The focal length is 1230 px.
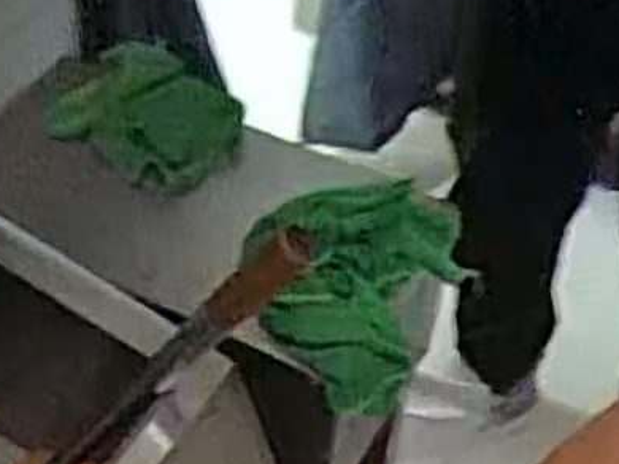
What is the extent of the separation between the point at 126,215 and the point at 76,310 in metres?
0.286

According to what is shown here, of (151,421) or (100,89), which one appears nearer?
(151,421)

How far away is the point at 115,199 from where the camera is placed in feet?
3.699

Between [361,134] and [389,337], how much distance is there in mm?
1190

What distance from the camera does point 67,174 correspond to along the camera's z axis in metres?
1.105

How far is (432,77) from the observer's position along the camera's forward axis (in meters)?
2.054

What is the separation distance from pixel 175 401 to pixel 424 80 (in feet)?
4.285

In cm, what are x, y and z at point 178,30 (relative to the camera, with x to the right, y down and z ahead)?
(-13.7, -21.0, 128.8)

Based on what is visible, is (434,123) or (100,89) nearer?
(100,89)

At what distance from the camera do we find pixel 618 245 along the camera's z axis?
4.942 ft

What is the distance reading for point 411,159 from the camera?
6.882 ft

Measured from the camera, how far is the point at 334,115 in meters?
2.076

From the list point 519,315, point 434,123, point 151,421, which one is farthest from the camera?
point 434,123

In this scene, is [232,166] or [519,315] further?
[519,315]

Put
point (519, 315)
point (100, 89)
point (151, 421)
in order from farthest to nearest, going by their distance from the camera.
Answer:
1. point (519, 315)
2. point (100, 89)
3. point (151, 421)

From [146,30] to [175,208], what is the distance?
240 millimetres

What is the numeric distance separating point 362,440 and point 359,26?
2.802 ft

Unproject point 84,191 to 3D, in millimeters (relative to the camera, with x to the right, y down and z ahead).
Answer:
(-207, -38, 1124)

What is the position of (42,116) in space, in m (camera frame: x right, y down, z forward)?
(-0.235, -0.101, 1.070)

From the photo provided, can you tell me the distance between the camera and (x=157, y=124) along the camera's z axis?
1.083m

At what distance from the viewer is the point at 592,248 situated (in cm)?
149.0

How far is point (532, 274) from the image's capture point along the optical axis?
1503 mm

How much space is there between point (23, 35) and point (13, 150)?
0.125 m
